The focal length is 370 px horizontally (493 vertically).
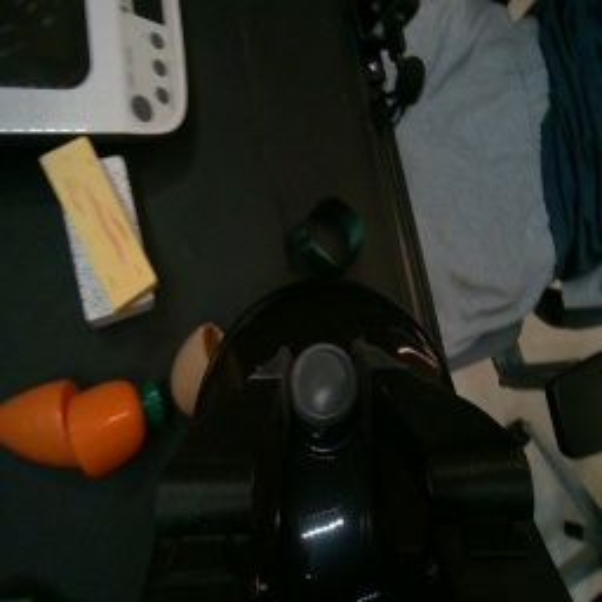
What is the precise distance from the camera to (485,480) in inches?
2.74

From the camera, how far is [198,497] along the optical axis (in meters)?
0.070

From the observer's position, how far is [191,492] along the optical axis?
7.0 centimetres

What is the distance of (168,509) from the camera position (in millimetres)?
70

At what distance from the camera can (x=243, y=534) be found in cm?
7.0

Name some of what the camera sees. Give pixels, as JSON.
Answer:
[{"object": "carrot", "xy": [83, 424]}, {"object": "pot lid", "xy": [318, 389]}, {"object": "yellow-and-white block", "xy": [99, 224]}]
